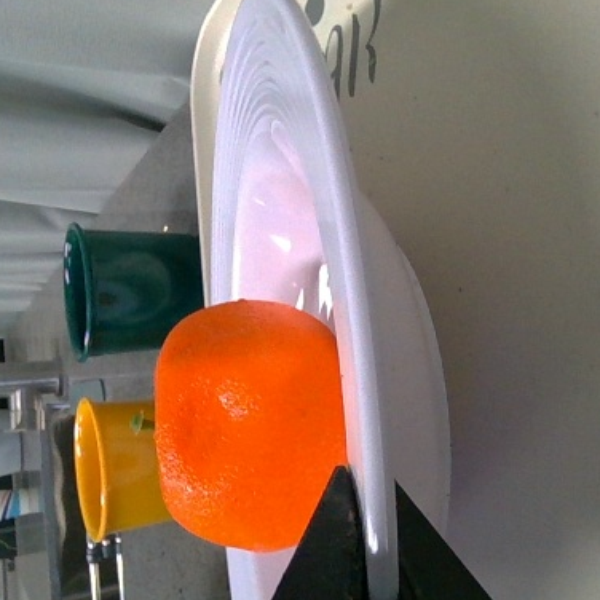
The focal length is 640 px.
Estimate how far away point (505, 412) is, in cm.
16.0
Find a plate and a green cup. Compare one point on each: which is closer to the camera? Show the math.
Plate: pixel (297, 236), depth ≈ 21.1 cm
Green cup: pixel (134, 283), depth ≈ 33.7 cm
Depths: 21.1 < 33.7
Answer: plate
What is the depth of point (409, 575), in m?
0.074
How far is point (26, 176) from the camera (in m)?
0.483
